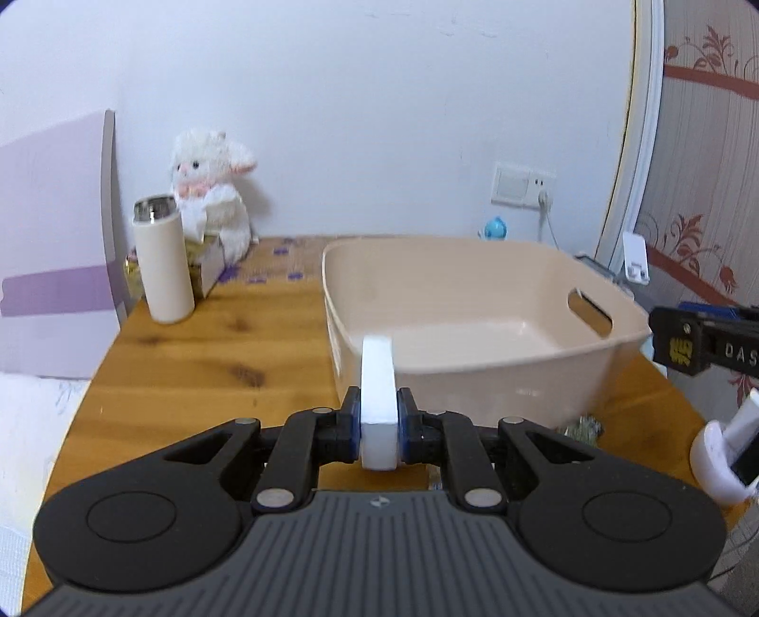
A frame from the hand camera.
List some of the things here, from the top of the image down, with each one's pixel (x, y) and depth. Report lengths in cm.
1. white plush sheep: [204, 163], 47.1 cm
2. white wall socket: [513, 185], 71.5 cm
3. white tumbler bottle: [157, 228], 33.1 cm
4. small blue figurine: [495, 229], 67.5 cm
5. yellow box: [205, 261], 44.9 cm
6. beige plastic storage bin: [487, 332], 43.5 cm

